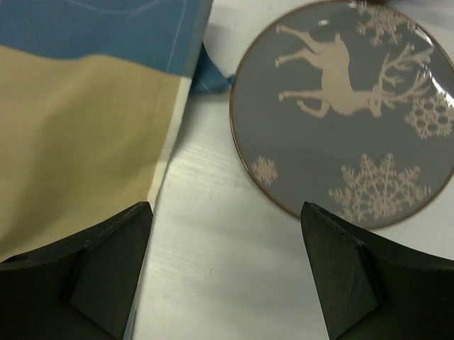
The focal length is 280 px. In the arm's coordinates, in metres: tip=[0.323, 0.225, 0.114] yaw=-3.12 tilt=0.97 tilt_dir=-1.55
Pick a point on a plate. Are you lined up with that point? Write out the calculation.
Plate: at (340, 114)
Going straight down, the gripper lands at: (225, 205)
Error right in the picture ≈ 0.109 m
Error up in the picture ≈ 0.084 m
Picture right, in the arm's axes = (cos(yaw), sin(yaw)) = (cos(-3.12), sin(-3.12)) = (-1.000, -0.022)
Picture up, in the arm's axes = (-sin(yaw), cos(yaw)) = (0.022, -1.000)
Move = error right · picture right + error up · picture up = 0.109 · (-1.000, -0.022) + 0.084 · (0.022, -1.000) = (-0.107, -0.086) m
Target = tip + move = (0.323, 0.225) + (-0.107, -0.086) = (0.216, 0.139) m
Length of the move = √((-0.107)² + (-0.086)²) = 0.137 m
Lined up (within 0.02 m)? 0.137 ≥ 0.02, so no
